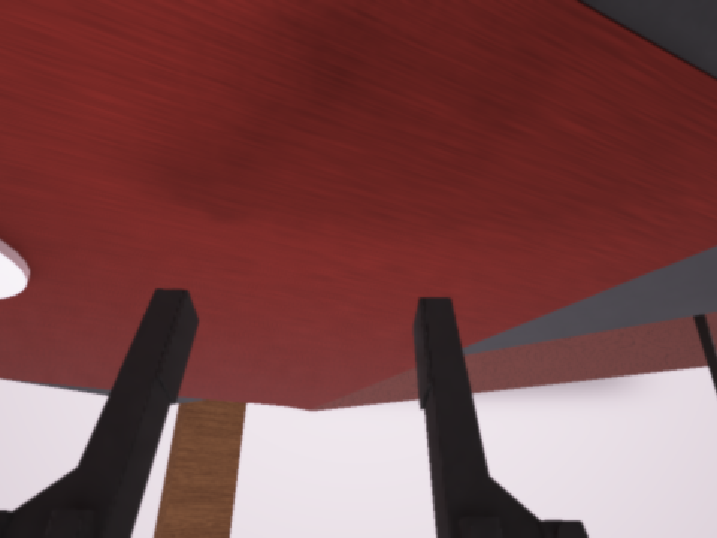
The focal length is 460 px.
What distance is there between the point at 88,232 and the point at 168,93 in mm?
77

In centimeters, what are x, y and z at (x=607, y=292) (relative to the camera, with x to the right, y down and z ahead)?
(9.9, 0.9, 18.5)

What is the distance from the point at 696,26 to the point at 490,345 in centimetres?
19.5

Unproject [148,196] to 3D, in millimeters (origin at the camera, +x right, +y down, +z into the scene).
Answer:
(-59, -21, 131)

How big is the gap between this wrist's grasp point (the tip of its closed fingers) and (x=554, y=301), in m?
0.119

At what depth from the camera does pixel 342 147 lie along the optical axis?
0.362 feet

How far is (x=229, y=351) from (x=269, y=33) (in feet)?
0.735

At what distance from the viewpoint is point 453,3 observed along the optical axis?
0.254ft

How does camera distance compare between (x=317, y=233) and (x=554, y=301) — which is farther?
(x=554, y=301)

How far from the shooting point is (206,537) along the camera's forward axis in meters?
1.315

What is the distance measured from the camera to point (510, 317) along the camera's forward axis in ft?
0.694

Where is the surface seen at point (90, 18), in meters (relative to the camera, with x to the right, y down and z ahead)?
(-0.047, -0.044, 0.082)

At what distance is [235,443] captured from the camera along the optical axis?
4.796ft

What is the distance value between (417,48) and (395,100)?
1.3cm

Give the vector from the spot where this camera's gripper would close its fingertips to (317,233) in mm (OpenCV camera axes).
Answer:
(1, -22, 28)

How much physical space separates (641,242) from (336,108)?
0.358ft

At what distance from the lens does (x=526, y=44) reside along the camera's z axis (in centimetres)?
8.4

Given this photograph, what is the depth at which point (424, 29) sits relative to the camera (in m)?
0.082

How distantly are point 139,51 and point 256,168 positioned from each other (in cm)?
3.8

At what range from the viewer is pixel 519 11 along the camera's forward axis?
78 mm

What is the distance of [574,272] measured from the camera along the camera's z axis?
0.551 feet
